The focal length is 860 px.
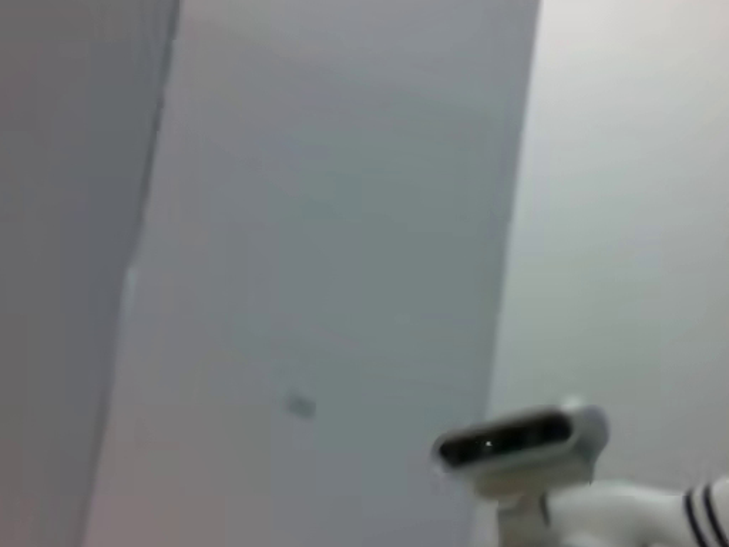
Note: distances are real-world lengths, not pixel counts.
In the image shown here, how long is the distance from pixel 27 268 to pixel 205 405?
9.95 inches

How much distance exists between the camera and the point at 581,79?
2579 millimetres

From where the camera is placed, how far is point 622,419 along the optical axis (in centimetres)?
248.2

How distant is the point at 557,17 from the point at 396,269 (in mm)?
1975

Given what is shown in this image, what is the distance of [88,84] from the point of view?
2.632 feet

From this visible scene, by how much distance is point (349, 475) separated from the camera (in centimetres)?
89.9

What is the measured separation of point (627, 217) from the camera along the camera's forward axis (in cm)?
251.9

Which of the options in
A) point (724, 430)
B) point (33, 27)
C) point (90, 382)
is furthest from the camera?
point (724, 430)

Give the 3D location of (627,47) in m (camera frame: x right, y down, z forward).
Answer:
(0.761, -0.655, 2.566)

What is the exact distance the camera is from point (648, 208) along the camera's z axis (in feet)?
8.242

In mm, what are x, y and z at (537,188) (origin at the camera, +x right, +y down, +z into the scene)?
(504, -247, 2551)

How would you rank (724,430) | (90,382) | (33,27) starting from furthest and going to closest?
(724,430)
(90,382)
(33,27)

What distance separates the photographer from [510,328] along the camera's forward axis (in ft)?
8.281

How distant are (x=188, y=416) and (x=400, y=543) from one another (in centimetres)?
25.7

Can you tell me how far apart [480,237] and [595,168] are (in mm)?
1716

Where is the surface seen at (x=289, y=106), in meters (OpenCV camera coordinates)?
(-0.081, -0.182, 0.949)

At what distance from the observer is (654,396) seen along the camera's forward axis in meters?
2.486

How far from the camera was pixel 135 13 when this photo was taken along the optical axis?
879mm

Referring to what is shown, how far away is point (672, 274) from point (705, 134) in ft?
1.320

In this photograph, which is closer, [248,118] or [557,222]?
[248,118]

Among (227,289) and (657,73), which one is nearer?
(227,289)

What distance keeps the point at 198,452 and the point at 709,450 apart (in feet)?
6.452
